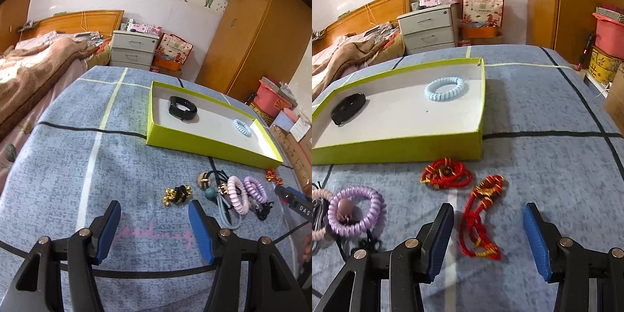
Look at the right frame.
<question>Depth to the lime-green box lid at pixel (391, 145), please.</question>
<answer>13.7 centimetres</answer>
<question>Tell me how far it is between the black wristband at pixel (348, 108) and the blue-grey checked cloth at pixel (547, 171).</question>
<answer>26.5 centimetres</answer>
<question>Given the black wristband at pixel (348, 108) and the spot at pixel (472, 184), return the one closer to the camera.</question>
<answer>the spot at pixel (472, 184)</answer>
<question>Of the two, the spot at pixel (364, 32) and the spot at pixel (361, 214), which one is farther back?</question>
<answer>the spot at pixel (364, 32)</answer>
